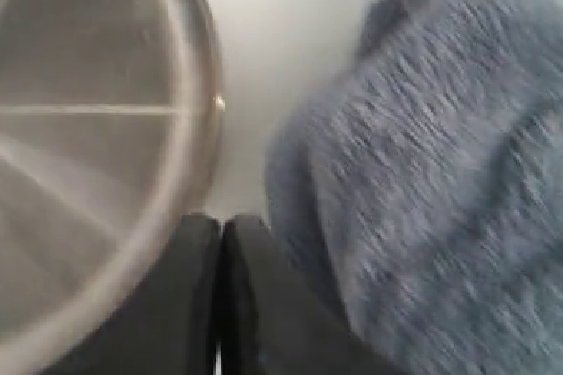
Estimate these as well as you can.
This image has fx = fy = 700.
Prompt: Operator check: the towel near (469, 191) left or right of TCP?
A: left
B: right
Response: B: right

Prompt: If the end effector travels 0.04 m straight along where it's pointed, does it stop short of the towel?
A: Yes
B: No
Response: A: Yes

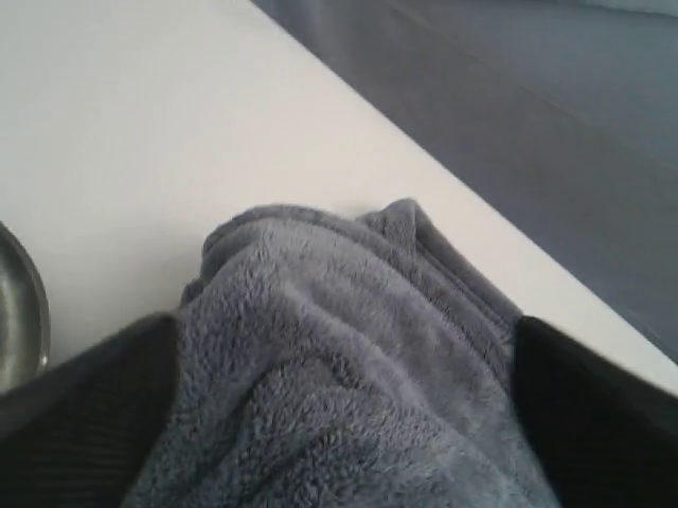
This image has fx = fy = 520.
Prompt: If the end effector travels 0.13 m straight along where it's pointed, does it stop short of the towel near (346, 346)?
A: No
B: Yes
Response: A: No

